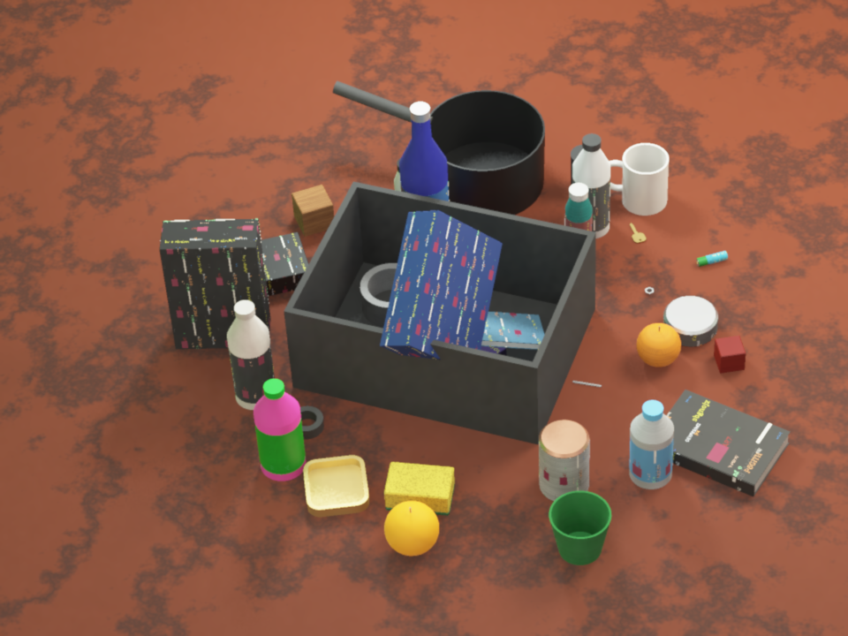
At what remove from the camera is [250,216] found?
4180 millimetres

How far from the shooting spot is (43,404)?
3904mm

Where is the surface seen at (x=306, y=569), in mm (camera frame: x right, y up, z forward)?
(-171, -365, 3654)

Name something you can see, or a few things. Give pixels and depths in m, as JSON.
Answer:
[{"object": "sponge", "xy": [420, 486], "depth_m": 3.702}, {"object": "pot", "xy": [480, 146], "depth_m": 4.272}]

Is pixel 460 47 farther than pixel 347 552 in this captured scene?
Yes

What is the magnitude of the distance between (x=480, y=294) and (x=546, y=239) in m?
0.170

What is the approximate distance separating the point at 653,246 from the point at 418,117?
47.3 centimetres

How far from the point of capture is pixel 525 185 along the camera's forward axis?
13.522 feet

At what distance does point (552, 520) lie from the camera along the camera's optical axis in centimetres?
361.2

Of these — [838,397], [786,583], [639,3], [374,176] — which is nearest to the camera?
[786,583]

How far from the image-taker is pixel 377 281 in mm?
4018

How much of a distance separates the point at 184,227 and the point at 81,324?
292mm

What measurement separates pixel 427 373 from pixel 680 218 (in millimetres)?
604

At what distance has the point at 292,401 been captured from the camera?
3703 mm

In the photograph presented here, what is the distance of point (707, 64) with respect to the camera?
4.403 metres

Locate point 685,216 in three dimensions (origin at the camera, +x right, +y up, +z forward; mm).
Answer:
(431, 166, 4136)

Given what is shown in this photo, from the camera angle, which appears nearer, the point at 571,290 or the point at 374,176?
the point at 571,290

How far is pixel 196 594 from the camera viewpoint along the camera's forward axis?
363.1cm
